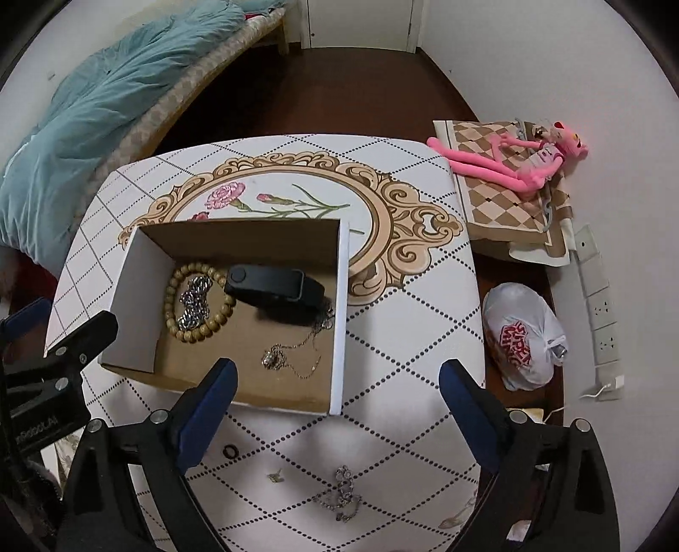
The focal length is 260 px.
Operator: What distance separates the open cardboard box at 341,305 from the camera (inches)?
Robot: 5.7
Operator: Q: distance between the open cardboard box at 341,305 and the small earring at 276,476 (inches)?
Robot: 6.0
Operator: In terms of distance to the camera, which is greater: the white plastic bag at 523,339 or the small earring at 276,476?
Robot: white plastic bag
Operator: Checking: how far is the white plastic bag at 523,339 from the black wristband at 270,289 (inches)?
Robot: 21.2
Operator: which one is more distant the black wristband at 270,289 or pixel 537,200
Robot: pixel 537,200
